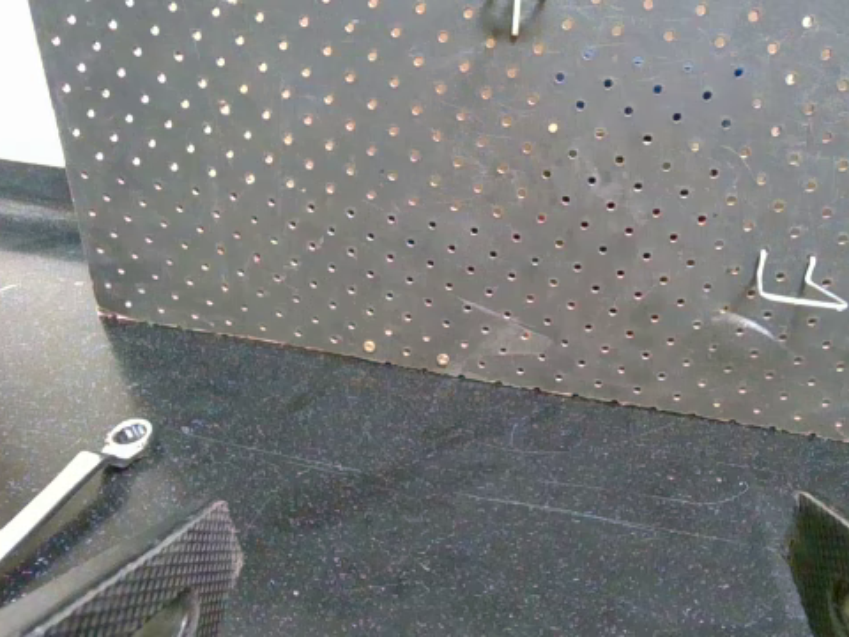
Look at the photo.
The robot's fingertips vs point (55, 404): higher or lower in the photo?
lower
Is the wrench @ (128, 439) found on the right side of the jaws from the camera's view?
no
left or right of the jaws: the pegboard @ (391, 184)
left
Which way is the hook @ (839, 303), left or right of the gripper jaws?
right
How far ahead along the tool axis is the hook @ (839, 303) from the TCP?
24.1 centimetres
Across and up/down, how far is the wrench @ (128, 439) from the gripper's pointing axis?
left 21.5 centimetres and down 12.4 centimetres
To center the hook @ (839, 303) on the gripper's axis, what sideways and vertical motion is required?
right 18.1 centimetres and down 6.4 centimetres
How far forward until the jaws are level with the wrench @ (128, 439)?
16.6 centimetres
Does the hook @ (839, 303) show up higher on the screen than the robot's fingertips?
yes
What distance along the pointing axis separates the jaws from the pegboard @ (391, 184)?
26.7 centimetres
